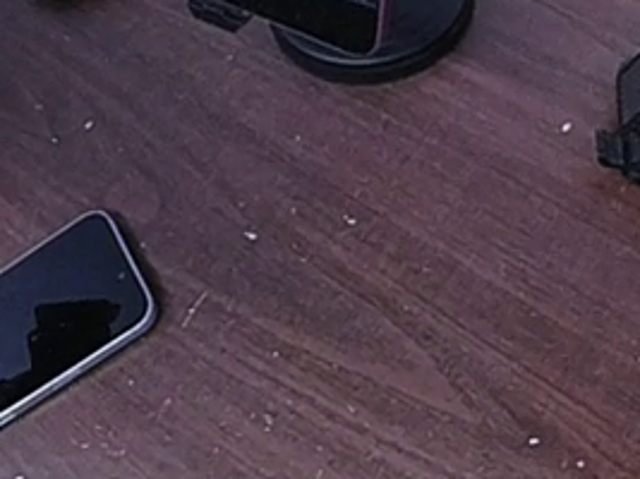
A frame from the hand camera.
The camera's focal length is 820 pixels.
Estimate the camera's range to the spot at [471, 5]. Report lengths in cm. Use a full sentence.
The distance from the camera to the spot at [471, 5] is 41.0 cm.
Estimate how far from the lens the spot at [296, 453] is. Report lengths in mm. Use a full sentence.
From where the picture was taken, the spot at [296, 453] is about 337 mm away.
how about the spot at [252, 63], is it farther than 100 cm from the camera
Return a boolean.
False
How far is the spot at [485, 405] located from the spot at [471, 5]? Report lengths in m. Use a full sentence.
The estimated distance from the spot at [471, 5] to the spot at [485, 405] is 0.208 m.
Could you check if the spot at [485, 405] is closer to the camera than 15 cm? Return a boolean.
False
